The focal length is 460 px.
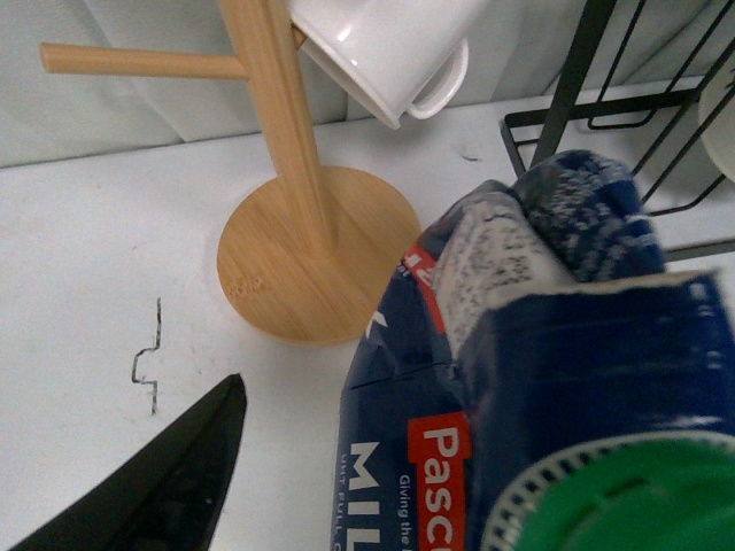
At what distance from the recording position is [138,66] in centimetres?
14.1

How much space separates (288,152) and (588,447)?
0.179m

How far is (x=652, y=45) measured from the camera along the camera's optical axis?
0.954 ft

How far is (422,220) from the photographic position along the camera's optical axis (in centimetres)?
30.0

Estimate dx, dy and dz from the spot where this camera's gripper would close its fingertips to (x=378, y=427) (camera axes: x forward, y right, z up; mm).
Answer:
(15, -6, -16)

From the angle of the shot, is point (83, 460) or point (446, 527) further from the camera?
point (83, 460)

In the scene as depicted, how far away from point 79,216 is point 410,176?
0.232m

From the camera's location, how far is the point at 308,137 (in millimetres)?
196

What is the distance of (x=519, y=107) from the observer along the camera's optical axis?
342 mm

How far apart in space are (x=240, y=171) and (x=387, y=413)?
258 millimetres

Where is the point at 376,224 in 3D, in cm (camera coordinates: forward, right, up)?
(28.5, 0.5, 3.6)

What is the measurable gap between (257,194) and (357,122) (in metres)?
0.102

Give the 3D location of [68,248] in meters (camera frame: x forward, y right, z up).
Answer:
(0.305, -0.201, 0.023)

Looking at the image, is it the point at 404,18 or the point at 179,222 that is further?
the point at 179,222

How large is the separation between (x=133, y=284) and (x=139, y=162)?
0.340ft

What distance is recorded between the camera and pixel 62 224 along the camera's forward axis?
315 millimetres

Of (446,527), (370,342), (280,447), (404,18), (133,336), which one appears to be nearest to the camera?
(446,527)

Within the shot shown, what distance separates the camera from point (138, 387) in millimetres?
257

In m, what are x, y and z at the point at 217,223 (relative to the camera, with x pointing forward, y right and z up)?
(0.308, -0.101, 0.040)

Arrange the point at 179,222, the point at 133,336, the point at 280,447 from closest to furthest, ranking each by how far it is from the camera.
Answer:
the point at 280,447 → the point at 133,336 → the point at 179,222

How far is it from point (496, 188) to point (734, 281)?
280 millimetres

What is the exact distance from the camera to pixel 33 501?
232 millimetres

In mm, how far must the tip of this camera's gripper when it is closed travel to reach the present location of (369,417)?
25

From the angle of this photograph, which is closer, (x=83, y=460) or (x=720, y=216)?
(x=83, y=460)

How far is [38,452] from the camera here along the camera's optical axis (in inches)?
9.59

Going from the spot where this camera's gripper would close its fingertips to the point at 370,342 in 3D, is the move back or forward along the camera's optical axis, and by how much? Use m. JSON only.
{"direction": "forward", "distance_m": 0.029}

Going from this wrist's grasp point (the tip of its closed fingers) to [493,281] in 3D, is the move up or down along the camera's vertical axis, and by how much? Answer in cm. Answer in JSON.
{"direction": "up", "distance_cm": 2.1}
